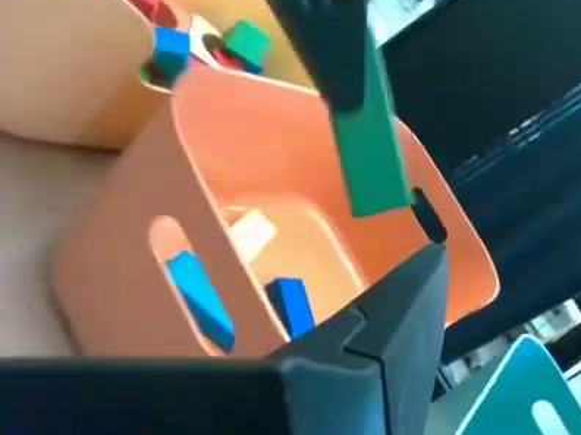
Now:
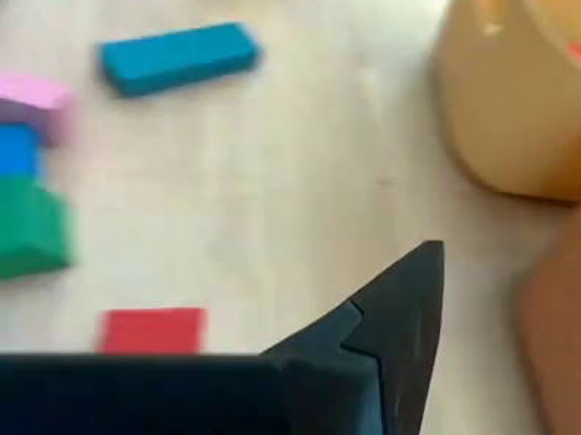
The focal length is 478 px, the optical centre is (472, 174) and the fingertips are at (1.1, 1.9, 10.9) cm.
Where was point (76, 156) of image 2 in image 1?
out of view
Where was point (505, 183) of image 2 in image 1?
[29, 130]
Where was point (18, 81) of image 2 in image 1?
out of view
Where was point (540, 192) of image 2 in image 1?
[81, 140]
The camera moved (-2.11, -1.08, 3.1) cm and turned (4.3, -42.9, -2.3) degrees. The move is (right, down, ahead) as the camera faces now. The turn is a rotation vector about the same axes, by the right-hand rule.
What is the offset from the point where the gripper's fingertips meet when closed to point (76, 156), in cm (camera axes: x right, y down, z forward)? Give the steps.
Same point in image 1: out of view, so can't triangulate
Depth: about 20.2 cm
Right of the camera: about -17.0 cm
Down from the camera: about -0.8 cm
Offset = (right, down, depth) - fingertips = (-17.0, -0.8, 20.2) - (1.1, 1.9, 10.9) = (-18.1, -2.7, 9.3) cm
Between the fingers? no
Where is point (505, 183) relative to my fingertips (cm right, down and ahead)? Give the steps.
Same point in image 1: (29, 130)
Lens distortion: small, but the shift is too small to rely on once the turn is undone
Depth: about 30.0 cm
Right of the camera = (x - centre x) * depth / focal length = (505 - 472) * 30.0 / 478 = 2.1 cm
Down from the camera = (y - centre y) * depth / focal length = (183 - 174) * 30.0 / 478 = 0.6 cm
Offset = (right, down, depth) - fingertips = (2.1, 0.6, 30.0) - (1.1, 1.9, 10.9) = (1.0, -1.3, 19.1) cm
Between the fingers? no
